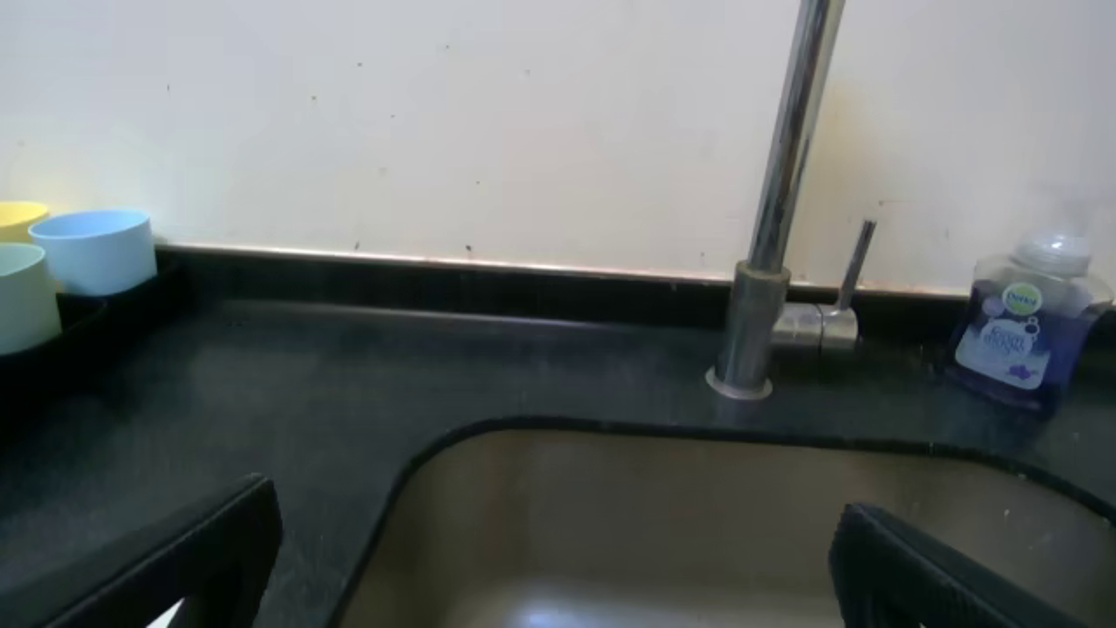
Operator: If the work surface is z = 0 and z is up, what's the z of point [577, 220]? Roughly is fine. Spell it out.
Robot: nine centimetres
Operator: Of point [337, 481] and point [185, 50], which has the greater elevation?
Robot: point [185, 50]
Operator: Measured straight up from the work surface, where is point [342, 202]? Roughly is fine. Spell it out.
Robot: nine centimetres
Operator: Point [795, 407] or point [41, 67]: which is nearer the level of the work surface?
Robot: point [795, 407]
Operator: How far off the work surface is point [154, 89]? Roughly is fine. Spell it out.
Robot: eighteen centimetres
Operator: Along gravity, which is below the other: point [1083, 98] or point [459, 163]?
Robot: point [459, 163]
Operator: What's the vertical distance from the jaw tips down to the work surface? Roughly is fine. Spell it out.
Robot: sixteen centimetres
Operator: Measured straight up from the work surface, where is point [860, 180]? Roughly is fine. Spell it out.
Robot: thirteen centimetres
